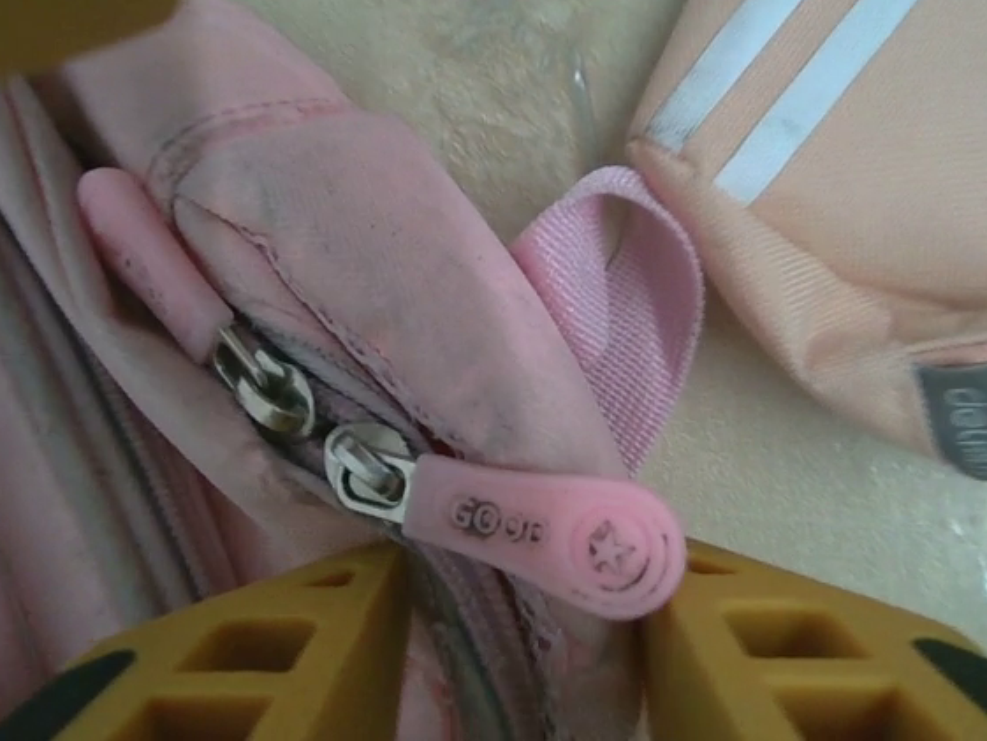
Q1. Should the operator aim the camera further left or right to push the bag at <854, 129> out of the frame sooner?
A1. left

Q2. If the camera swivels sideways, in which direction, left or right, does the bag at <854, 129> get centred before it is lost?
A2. right

